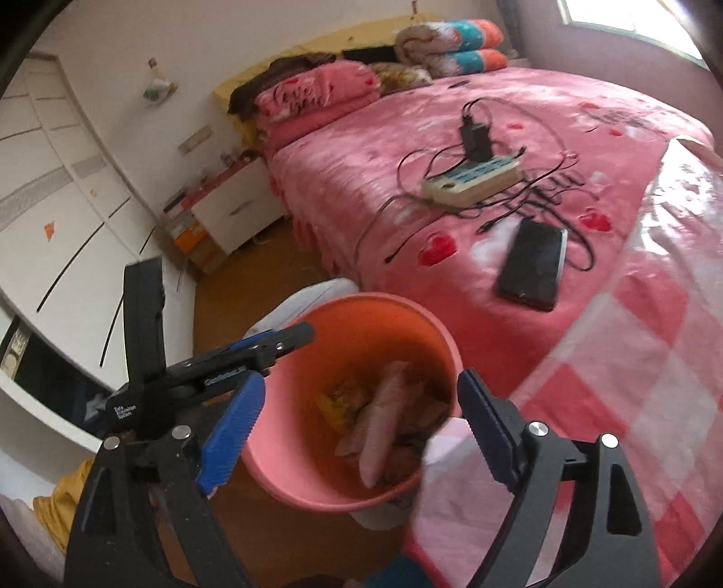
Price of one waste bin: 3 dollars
I want to know how far the spot at pixel (271, 158) is from the camera. Answer in a sentence.
=> I'd say 1.257 meters.
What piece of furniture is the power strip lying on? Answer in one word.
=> Bed
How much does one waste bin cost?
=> One waste bin costs 3 dollars.
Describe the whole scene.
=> A bedroom is seen through a wide-angle lens, with a black gripper in the foreground over a reddish-orange bin that has some trash inside. Beside it is a bed with pink bedding, where a black phone, a power strip and tangled cables are lying. Folded bedding is stacked near the headboard, and a white cabinet and white wardrobe doors are on the left.
Of the two, the spot at pixel (282, 110) and the white nightstand at (225, 212), which one is farther back? Tell me briefly.
=> The white nightstand at (225, 212), I'd say.
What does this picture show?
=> It shows a bedroom with a gripper held over a waste bin next to a bed covered in pink bedding.
